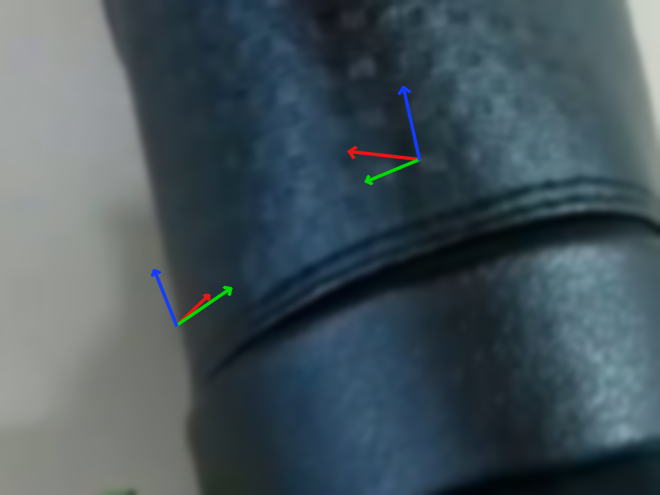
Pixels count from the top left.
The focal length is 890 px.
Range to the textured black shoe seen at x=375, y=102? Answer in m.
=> 0.099 metres.
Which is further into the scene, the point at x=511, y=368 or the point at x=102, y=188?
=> The point at x=102, y=188.
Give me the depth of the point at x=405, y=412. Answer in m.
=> 0.090 metres.
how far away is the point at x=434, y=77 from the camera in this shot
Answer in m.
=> 0.099 metres.
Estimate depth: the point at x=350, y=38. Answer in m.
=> 0.100 metres.
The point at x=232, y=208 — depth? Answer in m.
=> 0.103 metres.
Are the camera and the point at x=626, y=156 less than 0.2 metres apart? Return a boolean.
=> True
